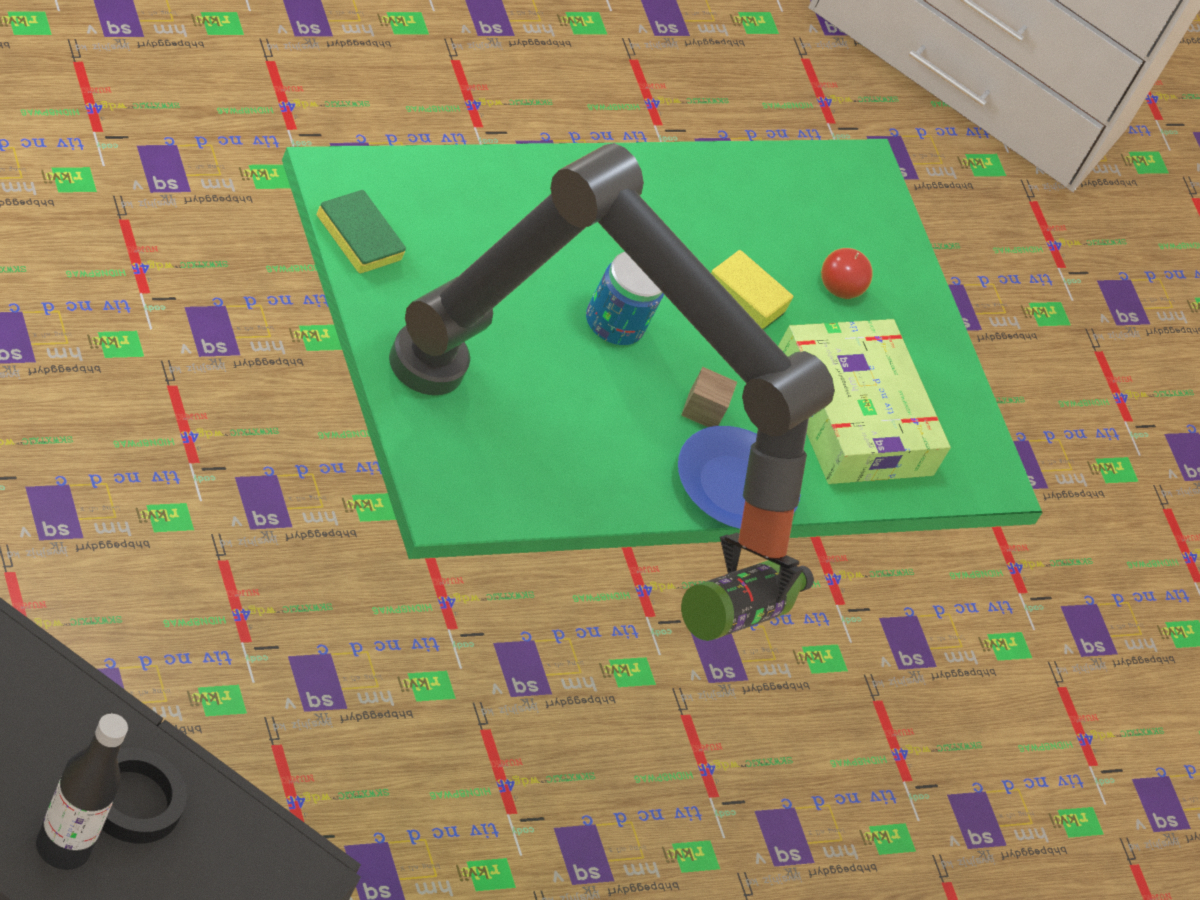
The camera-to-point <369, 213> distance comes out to 5.58 m.
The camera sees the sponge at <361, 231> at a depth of 5.56 m.
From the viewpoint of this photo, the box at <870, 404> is 5.61 m away.
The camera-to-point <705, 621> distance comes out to 5.16 m.
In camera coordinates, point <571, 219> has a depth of 5.12 m.
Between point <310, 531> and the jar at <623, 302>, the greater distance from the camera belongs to point <310, 531>.
